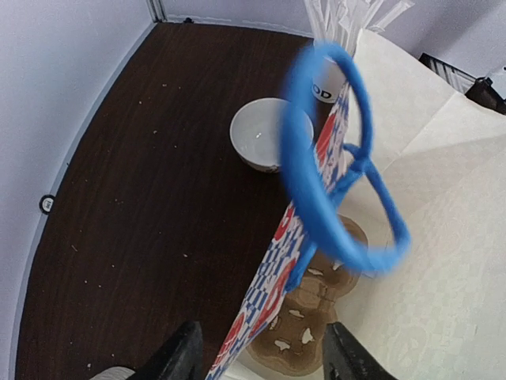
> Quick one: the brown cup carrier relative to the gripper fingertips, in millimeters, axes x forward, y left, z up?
[216, -34, -143]
